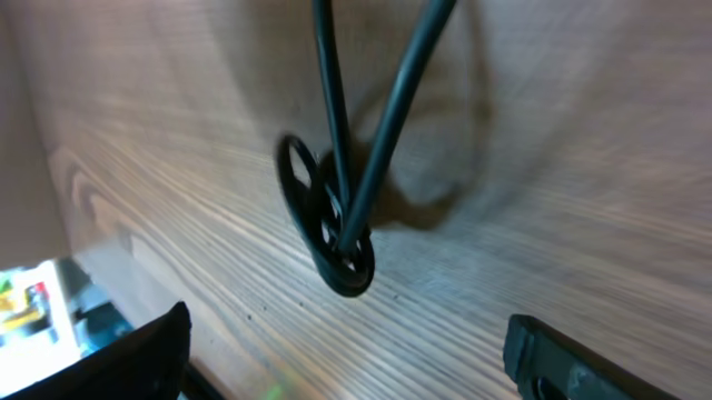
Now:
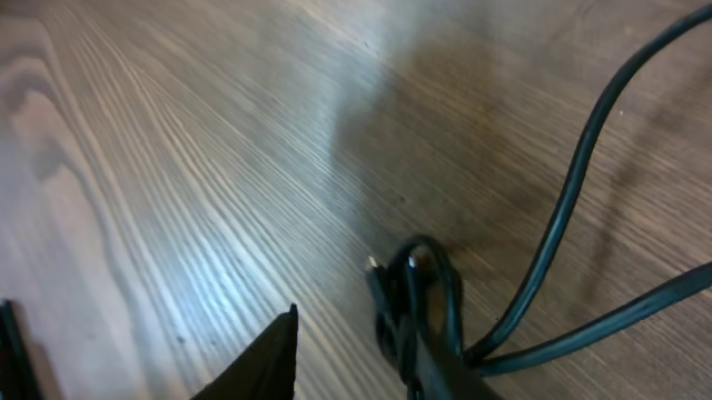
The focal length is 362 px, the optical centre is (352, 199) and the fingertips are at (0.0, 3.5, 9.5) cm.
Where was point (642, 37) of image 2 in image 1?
out of view
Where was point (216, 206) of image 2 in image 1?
[207, 205]
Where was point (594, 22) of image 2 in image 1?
out of view
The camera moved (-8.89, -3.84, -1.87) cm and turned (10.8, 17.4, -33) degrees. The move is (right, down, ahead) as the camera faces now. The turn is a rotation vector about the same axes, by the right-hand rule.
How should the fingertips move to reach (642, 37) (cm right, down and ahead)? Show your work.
In image 1: out of view, so can't triangulate
Estimated depth ≈ 17.2 cm
Right of the camera ≈ 14.0 cm
Down from the camera ≈ -7.8 cm
Offset = (right, down, depth) - fingertips = (14.0, -7.8, 17.2) - (0.0, 3.5, 9.5) = (14.0, -11.3, 7.7) cm
Would the fingertips close on that exact spot? no
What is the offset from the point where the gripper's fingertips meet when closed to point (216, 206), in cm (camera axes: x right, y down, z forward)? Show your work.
In image 1: (207, 205)
Lens distortion: small
Corrected for the turn = (207, 205) rotated by (-10.8, -17.4, 33) degrees = (68, 147)
Parallax in x = 68 - 216 = -148 px
Pixels from centre = 68 - 352 = -284 px
Depth = (focal length * move right - pixels from centre * move ahead) / parallax = (362 * (-8.89) - (-284) * (-1.87)) / (-148) = (-3218.18 - 531.08) / (-148) = -3749.26 / (-148) = 25.3 cm
Right of the camera = (x - centre x) * depth / focal length = (216 - 352) * 25.3 / 362 = -9.5 cm
Down from the camera = (y - centre y) * depth / focal length = (206 - 199) * 25.3 / 362 = 0.5 cm
Offset = (right, down, depth) - fingertips = (-9.5, 0.5, 25.3) - (0.0, 3.5, 9.5) = (-9.5, -3.0, 15.8) cm
Would the fingertips close on that exact spot? no
